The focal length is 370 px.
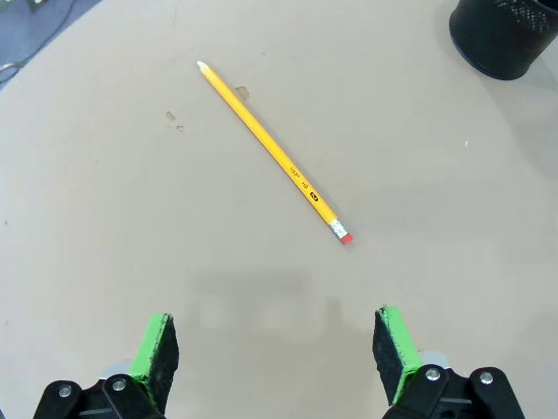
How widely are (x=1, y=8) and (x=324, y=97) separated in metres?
2.21

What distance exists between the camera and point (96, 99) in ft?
0.92

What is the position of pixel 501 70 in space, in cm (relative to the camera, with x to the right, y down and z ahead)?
(17.6, -11.0, 24.0)

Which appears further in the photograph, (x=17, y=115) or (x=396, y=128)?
(x=17, y=115)

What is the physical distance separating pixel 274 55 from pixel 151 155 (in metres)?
0.12

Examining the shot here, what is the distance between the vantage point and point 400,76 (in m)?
0.26

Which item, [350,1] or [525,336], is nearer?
[525,336]

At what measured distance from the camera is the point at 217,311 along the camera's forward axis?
245 mm

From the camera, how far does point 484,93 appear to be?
0.25 metres

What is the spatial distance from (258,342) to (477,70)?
0.27m

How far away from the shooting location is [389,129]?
0.25 meters

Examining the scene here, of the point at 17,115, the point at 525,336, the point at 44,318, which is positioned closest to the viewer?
the point at 525,336

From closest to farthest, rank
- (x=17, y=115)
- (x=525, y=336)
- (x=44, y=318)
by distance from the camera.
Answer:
(x=525, y=336), (x=44, y=318), (x=17, y=115)

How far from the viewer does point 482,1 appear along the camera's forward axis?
0.636 ft

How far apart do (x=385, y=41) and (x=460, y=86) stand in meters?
0.07

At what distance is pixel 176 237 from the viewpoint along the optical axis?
0.838 feet

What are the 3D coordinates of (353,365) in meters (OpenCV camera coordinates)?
(0.051, 0.105, 0.230)

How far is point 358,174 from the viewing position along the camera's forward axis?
24.9cm

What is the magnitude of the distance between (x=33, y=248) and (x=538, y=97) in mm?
447

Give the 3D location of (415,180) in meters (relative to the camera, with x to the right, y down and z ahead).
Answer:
(0.095, -0.020, 0.245)

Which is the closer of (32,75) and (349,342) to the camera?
(349,342)

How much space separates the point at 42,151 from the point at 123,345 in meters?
0.18

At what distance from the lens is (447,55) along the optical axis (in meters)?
0.26
